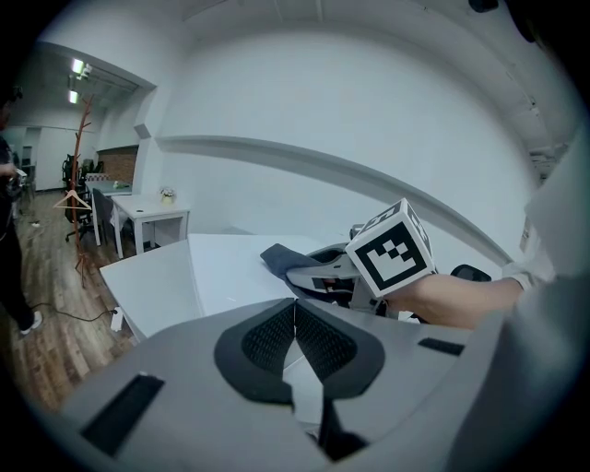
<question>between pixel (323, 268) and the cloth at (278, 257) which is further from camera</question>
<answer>I'd go with the cloth at (278, 257).</answer>
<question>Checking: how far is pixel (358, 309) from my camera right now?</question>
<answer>The depth is 14.5 centimeters.</answer>
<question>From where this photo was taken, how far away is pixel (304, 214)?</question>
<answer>It's 105.7 centimeters away.</answer>
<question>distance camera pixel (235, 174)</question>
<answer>Its depth is about 109.4 centimeters.</answer>
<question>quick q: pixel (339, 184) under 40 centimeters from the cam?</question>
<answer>No</answer>
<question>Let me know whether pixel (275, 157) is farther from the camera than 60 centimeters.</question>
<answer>Yes</answer>
